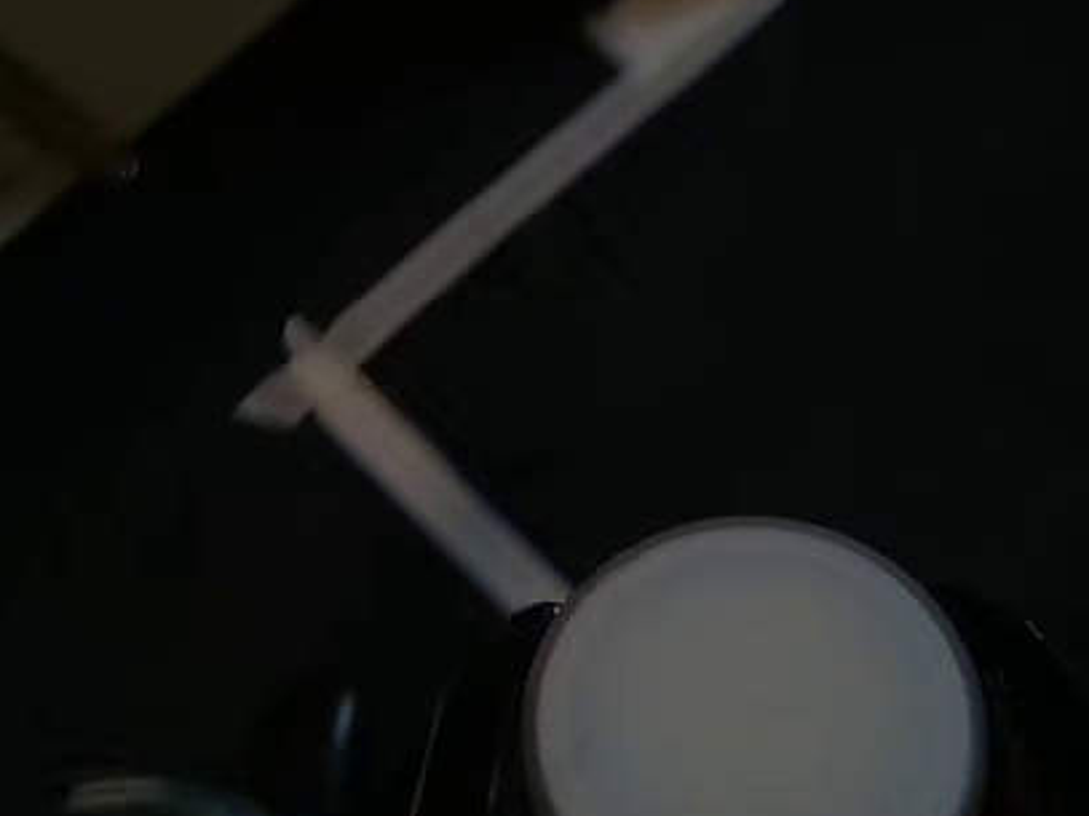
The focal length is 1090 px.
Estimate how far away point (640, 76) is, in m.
0.725
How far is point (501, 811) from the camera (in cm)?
7.4
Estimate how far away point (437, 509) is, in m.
0.652
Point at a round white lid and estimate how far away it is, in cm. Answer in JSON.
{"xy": [755, 696], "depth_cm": 7.5}
